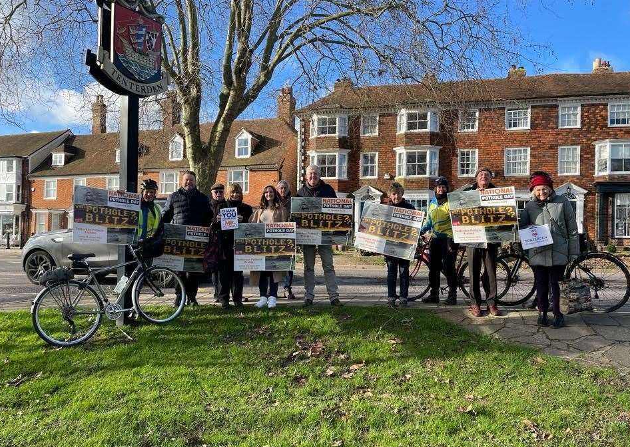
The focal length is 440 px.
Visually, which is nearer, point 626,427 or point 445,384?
point 626,427

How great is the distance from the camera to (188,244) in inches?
263

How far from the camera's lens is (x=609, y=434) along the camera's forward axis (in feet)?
10.6

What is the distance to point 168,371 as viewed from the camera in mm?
4483

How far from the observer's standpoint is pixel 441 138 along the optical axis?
30532mm

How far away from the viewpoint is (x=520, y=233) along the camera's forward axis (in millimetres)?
5632

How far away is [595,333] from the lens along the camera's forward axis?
5213mm

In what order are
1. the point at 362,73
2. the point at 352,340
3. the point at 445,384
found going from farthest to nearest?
the point at 362,73, the point at 352,340, the point at 445,384

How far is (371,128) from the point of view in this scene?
31861 mm

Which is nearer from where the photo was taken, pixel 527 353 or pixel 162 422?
pixel 162 422

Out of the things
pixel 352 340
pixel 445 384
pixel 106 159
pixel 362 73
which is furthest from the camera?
pixel 106 159

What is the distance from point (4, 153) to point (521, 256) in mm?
49551

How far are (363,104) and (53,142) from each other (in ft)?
140

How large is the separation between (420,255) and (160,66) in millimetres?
4988

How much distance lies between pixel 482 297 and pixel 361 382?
11.5ft

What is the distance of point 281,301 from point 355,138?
1030 inches

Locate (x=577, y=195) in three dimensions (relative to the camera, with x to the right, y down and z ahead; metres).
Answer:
(17.03, -1.83, 28.77)

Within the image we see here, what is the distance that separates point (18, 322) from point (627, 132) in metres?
33.5

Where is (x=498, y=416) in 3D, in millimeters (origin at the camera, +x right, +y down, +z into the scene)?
(1464, 1539, 3502)

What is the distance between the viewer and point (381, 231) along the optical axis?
20.9 feet

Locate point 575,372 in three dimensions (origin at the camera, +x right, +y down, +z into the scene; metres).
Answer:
(2.49, 1.43, 4.21)

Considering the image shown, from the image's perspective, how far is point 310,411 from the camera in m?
3.65

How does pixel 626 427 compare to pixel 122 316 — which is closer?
pixel 626 427
